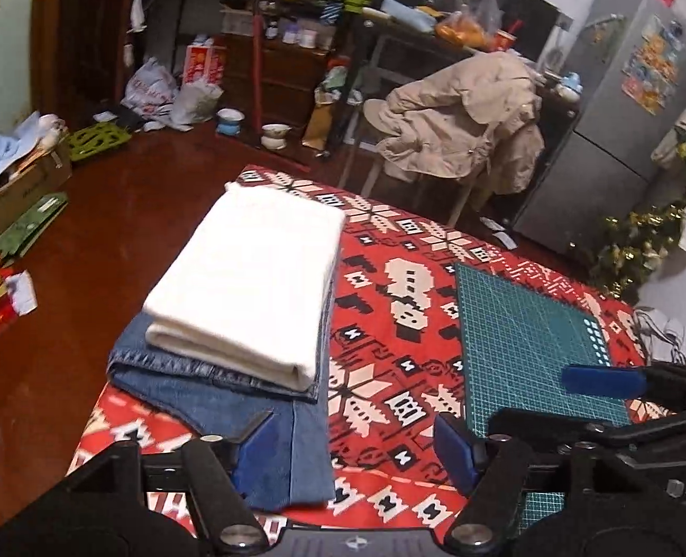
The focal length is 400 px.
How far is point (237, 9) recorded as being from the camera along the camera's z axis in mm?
1516

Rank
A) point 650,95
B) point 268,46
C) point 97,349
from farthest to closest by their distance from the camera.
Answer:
point 268,46 > point 650,95 > point 97,349

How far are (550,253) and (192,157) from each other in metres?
1.75

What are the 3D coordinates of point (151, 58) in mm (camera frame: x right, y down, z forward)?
(-1048, -1243, 1741)

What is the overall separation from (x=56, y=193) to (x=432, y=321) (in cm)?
138.4

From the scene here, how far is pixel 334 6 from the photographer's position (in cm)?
145.0

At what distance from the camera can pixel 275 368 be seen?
306 millimetres

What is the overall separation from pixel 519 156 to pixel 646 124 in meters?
0.84

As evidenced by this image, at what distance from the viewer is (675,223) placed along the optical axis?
1188mm

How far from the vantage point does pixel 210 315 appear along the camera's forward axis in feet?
0.96

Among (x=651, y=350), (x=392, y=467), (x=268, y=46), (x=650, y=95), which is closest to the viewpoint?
(x=392, y=467)

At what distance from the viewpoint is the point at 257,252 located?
1.179ft

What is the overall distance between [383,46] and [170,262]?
142.1cm

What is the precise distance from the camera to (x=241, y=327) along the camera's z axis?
29.7cm

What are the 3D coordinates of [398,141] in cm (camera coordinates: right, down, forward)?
(15.8, -40.4, 109.7)

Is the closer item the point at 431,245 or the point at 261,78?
the point at 431,245

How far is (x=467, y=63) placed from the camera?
3.576 feet

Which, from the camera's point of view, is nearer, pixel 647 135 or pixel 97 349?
pixel 97 349

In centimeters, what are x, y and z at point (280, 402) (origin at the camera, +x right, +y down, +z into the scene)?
(-5.3, 10.3, 31.4)

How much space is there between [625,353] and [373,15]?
4.863 feet

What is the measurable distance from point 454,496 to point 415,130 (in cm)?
103.8

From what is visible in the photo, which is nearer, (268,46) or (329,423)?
(329,423)

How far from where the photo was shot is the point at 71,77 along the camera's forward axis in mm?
1757
